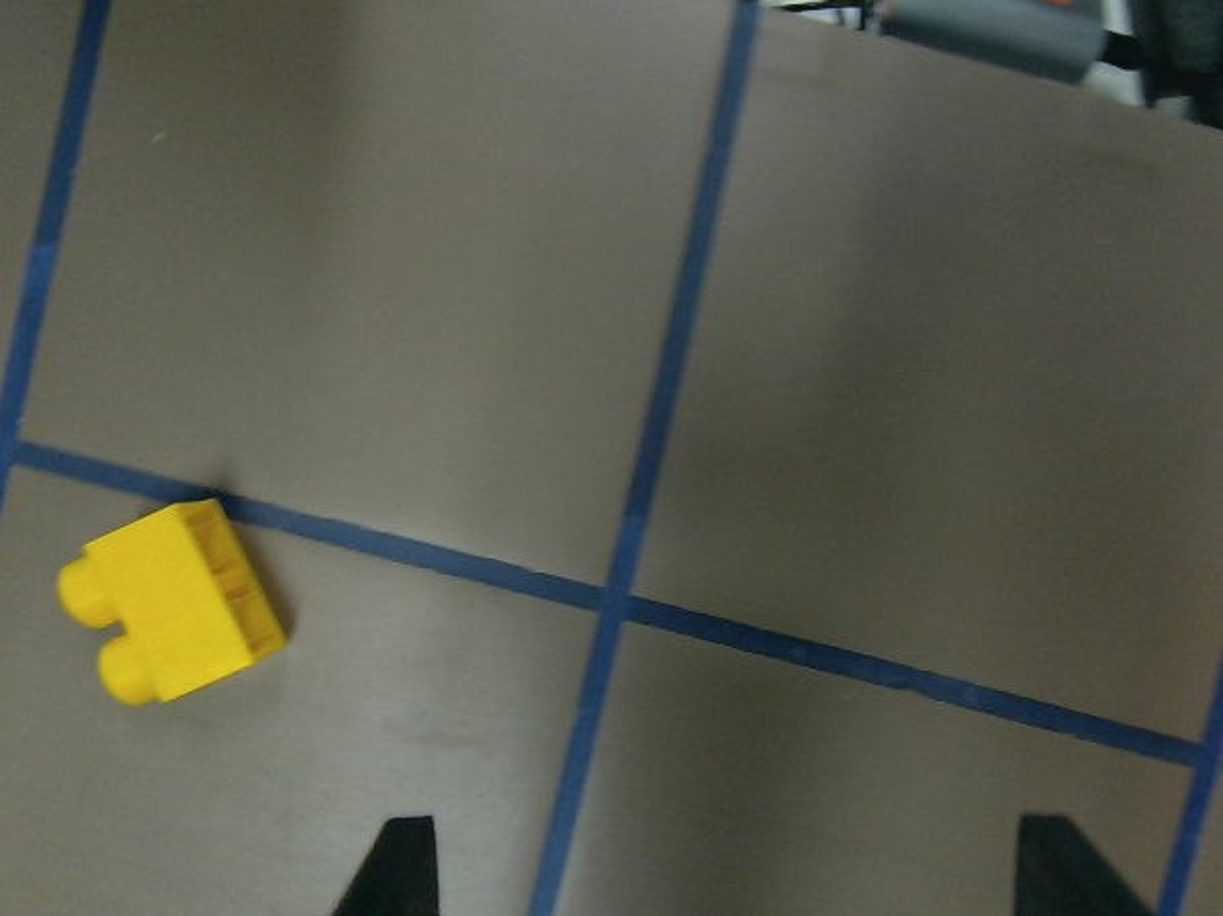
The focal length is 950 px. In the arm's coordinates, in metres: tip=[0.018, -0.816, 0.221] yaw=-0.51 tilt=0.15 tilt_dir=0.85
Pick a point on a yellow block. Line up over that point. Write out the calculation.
Yellow block: at (170, 577)
Where the gripper would land: (679, 650)
Error right in the picture ≈ -0.189 m
Error up in the picture ≈ 0.035 m
Picture right, in the arm's axes = (cos(yaw), sin(yaw)) = (cos(-0.51), sin(-0.51)) = (0.873, -0.488)
Picture up, in the arm's axes = (-sin(yaw), cos(yaw)) = (0.488, 0.873)
Move = error right × picture right + error up × picture up = -0.189 × (0.873, -0.488) + 0.035 × (0.488, 0.873) = (-0.148, 0.123) m
Target = tip + move = (0.018, -0.816) + (-0.148, 0.123) = (-0.130, -0.693) m
Distance to move = √((-0.148)² + 0.123²) = 0.192 m
Lined up before the move (within 0.02 m)? 0.192 ≥ 0.02, so no
